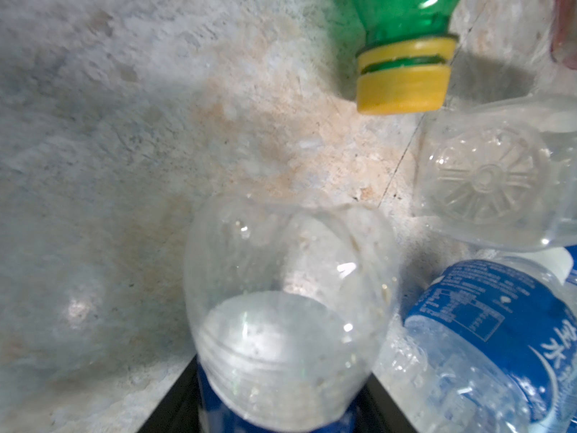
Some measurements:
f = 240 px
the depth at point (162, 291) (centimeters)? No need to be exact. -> About 9 cm
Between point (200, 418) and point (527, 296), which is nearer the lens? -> Point (200, 418)
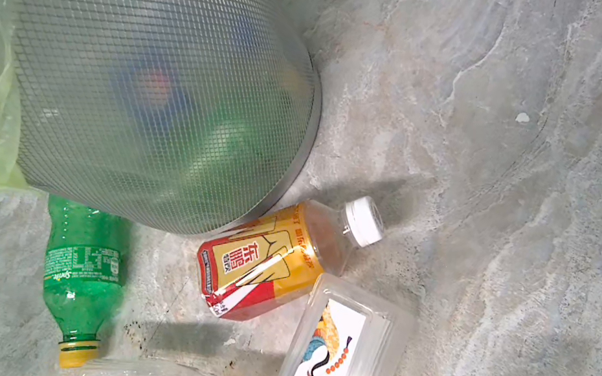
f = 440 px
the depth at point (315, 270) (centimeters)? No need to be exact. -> About 29 cm
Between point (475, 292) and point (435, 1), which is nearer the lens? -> Point (475, 292)
